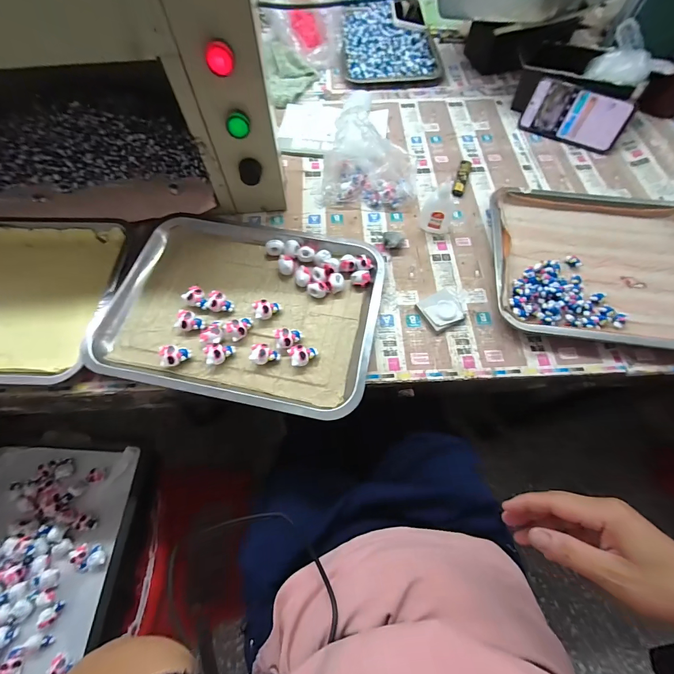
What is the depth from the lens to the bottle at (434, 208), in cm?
49.2
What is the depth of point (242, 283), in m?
0.434
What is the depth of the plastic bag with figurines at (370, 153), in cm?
51.7
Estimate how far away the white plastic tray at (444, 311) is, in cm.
44.8
